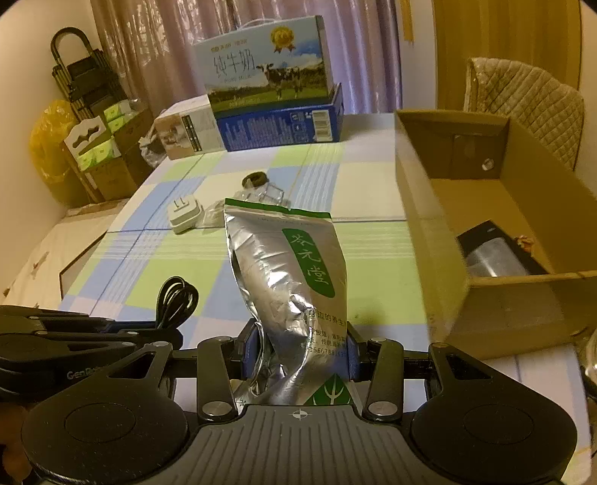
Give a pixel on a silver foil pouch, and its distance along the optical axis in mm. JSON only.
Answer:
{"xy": [289, 262], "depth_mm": 132}

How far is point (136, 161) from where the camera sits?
119.8 centimetres

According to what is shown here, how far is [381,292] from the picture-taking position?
312 millimetres

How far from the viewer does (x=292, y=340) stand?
0.371 ft

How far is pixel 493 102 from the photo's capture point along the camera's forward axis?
54.4 centimetres

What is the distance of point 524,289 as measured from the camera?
143 mm

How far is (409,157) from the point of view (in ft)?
1.01

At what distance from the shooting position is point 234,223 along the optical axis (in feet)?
0.49

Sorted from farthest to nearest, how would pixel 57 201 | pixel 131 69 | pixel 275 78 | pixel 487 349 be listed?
1. pixel 131 69
2. pixel 57 201
3. pixel 275 78
4. pixel 487 349

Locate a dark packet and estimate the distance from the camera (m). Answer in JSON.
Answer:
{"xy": [493, 254], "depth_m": 0.219}

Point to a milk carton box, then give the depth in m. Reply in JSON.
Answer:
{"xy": [270, 80], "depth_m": 0.529}

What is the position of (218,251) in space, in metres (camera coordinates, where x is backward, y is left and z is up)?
(-0.417, 0.120, -0.012)

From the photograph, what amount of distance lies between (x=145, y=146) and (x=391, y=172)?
115.5 cm

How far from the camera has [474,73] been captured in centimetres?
52.8

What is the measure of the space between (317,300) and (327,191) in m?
0.38

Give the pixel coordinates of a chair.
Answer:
[527,103]

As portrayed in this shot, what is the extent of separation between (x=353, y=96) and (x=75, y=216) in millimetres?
1742

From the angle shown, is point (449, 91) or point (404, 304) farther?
point (449, 91)

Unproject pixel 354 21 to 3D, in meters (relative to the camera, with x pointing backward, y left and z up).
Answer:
(-1.107, -0.283, 1.139)

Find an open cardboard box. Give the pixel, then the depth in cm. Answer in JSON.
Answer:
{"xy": [490, 300], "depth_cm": 15.6}

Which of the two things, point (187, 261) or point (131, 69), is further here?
point (131, 69)

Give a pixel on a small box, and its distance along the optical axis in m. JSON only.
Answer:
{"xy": [187, 133], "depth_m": 0.654}

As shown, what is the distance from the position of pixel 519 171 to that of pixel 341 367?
1.470ft
